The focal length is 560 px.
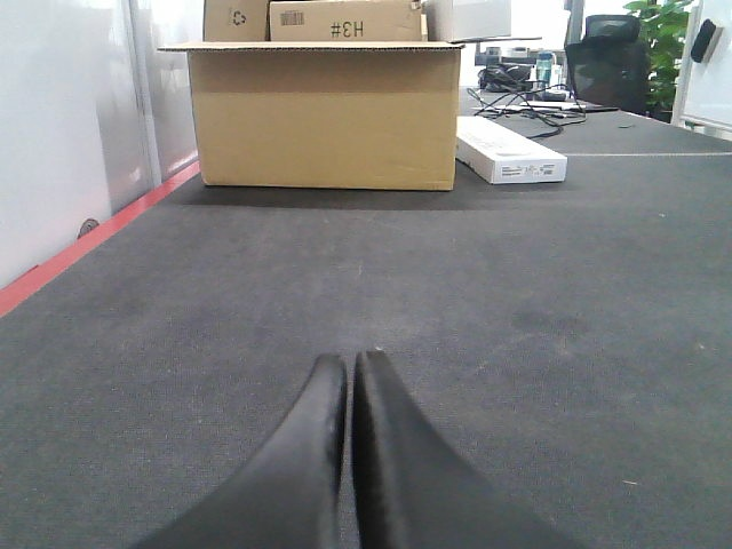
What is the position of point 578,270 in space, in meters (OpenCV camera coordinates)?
(0.257, 0.024, 0.658)

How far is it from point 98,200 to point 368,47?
1.588 ft

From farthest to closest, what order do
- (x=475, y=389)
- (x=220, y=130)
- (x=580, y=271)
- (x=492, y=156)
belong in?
(x=492, y=156)
(x=220, y=130)
(x=580, y=271)
(x=475, y=389)

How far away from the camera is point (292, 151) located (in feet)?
3.273

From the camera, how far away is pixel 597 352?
48.6 centimetres

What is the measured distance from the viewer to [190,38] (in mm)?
1348

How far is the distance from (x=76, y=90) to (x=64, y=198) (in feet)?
0.538

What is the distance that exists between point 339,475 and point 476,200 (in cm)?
89.5

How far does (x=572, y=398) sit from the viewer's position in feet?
1.399

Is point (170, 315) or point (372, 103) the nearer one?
point (170, 315)

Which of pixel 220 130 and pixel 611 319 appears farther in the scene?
pixel 220 130

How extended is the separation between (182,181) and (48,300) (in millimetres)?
566

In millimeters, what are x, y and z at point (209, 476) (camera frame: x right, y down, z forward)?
(-90, 140, 353)

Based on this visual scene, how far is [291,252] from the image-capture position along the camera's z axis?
72.5 cm

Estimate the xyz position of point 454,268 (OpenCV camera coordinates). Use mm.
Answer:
(117, 22, 669)

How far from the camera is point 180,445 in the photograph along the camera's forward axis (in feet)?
1.246

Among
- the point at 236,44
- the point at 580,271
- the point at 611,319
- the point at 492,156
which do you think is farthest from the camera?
the point at 492,156

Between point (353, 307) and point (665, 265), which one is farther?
point (665, 265)

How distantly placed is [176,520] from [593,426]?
39.3 cm

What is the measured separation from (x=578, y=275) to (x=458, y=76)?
15.75 inches

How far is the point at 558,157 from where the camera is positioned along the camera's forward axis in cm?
105.4

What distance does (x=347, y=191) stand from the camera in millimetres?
1010

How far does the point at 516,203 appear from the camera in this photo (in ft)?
3.054
